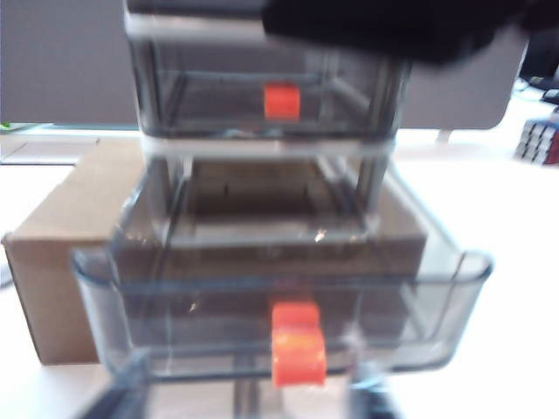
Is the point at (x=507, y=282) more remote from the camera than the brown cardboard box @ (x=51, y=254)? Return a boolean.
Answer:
true
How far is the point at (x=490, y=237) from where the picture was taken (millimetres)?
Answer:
about 430 mm
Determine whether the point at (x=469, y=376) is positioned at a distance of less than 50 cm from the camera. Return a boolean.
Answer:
true
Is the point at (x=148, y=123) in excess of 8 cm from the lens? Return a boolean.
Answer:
true
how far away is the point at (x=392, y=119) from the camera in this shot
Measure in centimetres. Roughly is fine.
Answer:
about 21 cm
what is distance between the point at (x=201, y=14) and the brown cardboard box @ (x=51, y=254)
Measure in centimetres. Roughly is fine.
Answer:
about 14 cm
